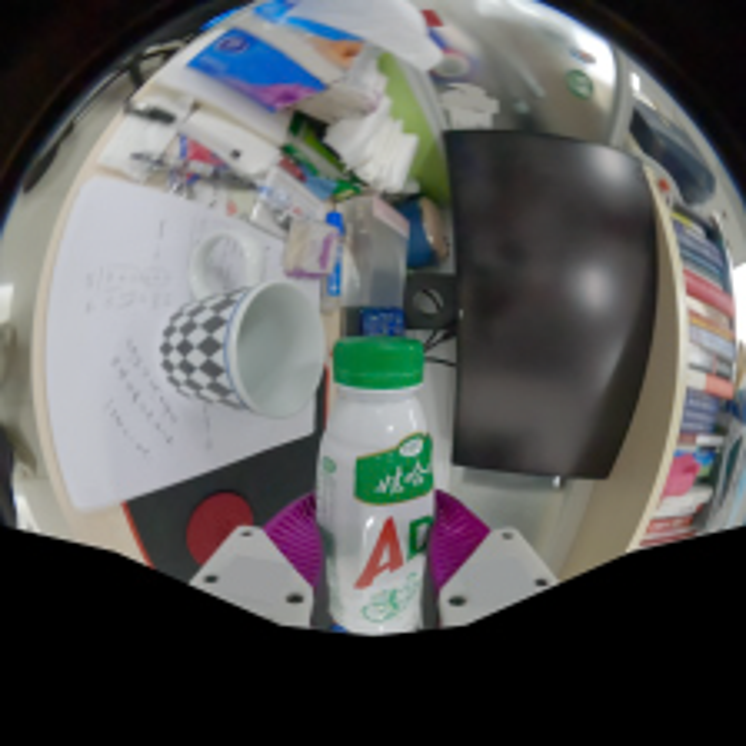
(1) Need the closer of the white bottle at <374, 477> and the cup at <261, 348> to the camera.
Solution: The white bottle.
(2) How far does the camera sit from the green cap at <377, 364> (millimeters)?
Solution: 97 millimeters.
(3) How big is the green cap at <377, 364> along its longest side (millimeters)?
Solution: 30 millimeters.
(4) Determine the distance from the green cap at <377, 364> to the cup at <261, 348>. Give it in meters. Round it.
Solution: 0.13 meters.
